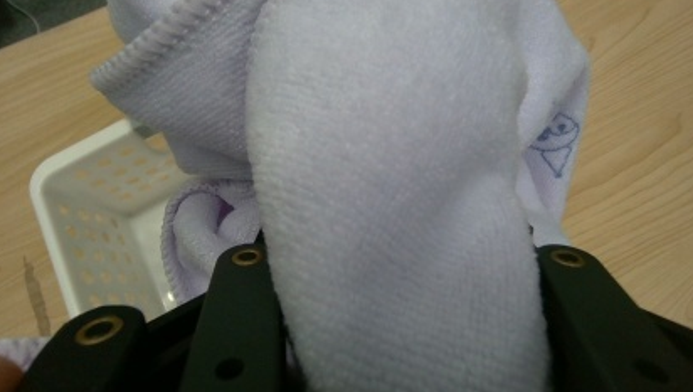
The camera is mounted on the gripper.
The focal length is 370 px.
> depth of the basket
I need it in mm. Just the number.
239
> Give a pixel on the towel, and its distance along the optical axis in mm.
(394, 201), 65 millimetres
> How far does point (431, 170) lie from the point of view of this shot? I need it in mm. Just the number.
68
